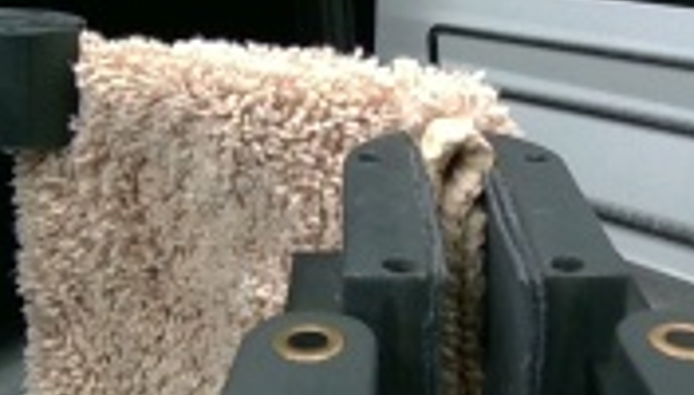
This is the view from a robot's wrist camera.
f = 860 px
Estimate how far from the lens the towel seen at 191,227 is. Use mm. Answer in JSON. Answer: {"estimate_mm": 166}
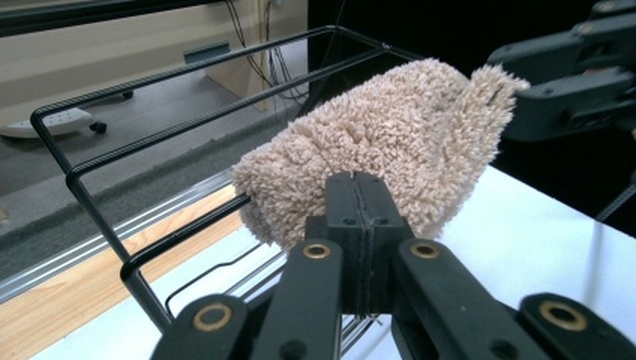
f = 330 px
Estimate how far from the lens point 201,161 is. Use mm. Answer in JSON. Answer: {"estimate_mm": 1435}
